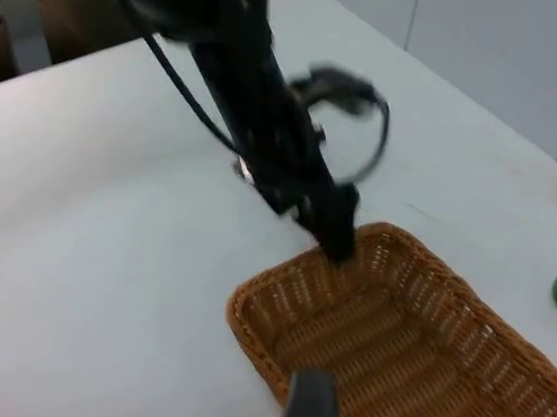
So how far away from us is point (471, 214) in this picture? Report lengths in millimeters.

766 mm

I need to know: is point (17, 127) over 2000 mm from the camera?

No

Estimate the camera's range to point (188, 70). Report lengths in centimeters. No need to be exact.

93 cm

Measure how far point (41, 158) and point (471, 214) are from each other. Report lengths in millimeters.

491 mm

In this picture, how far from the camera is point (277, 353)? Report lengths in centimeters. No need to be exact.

61 cm

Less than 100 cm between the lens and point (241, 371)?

Yes

